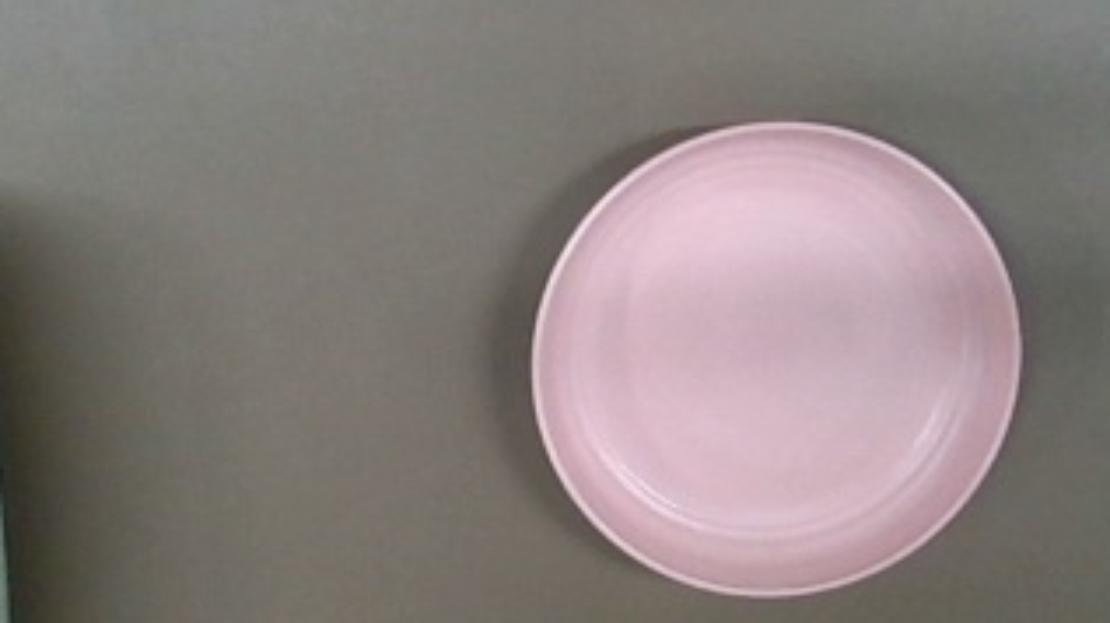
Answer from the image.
**Is the pink plate at (779, 348) skinnier than 9.4 cm?
A: No
B: Yes**
A: No

**Would the pink plate at (779, 348) have to shift to the right or to the left to be centred horizontally in the shot?
A: right
B: left**
B: left

